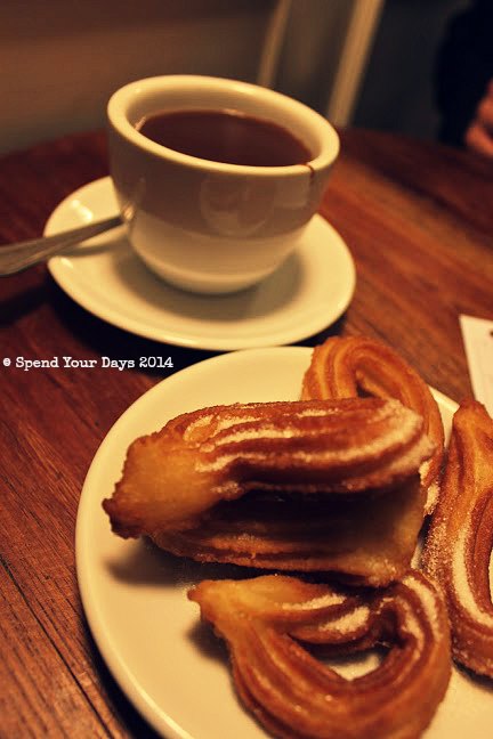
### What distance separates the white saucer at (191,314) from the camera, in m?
around 0.461 m

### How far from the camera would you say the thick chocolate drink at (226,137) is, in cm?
around 47.7 cm

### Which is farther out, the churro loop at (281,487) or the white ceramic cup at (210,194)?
the white ceramic cup

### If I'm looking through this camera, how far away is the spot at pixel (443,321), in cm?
around 51.5 cm

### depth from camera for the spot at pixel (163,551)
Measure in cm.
around 36.0 cm

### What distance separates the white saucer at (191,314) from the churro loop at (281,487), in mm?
around 137 mm

